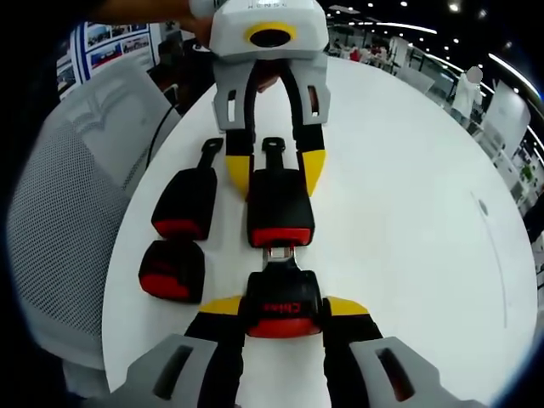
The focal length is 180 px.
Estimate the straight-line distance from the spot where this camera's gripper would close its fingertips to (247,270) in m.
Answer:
0.036

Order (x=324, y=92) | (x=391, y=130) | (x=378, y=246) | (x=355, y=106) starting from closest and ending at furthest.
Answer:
(x=324, y=92), (x=378, y=246), (x=391, y=130), (x=355, y=106)

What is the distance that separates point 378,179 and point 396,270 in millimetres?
120

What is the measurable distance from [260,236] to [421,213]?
204 mm

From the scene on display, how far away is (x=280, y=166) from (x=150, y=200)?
6.44 inches

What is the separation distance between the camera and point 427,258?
14.6 centimetres

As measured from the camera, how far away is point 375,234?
6.49 inches

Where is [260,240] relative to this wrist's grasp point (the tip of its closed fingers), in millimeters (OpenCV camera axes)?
(-17, -39, 15)

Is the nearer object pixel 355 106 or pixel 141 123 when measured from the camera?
pixel 141 123

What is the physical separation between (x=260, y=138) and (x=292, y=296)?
0.214 meters

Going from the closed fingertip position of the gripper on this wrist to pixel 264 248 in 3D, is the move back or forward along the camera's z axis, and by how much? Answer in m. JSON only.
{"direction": "forward", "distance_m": 0.024}

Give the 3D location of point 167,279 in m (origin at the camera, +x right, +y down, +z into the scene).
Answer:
(-0.079, 0.049, 0.105)

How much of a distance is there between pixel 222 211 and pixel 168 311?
0.366 feet

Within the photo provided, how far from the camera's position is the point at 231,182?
0.649ft

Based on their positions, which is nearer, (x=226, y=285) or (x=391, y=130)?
(x=226, y=285)

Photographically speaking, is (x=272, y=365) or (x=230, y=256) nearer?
(x=272, y=365)

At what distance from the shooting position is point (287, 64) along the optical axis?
0.377 feet

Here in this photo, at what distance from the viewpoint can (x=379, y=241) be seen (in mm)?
160

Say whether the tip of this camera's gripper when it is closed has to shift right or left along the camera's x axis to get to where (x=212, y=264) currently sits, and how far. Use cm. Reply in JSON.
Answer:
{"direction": "left", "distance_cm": 6.0}

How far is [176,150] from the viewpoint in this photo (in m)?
0.236

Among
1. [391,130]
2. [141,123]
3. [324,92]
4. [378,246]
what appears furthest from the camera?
[391,130]

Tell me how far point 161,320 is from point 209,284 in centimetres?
6.0

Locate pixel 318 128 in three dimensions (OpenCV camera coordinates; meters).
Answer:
(0.036, -0.073, 0.146)

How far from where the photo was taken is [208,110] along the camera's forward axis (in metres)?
0.308

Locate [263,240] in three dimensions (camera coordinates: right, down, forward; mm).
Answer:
(-11, 24, 141)

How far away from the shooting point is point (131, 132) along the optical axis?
8.40 inches

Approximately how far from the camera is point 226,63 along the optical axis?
105 mm
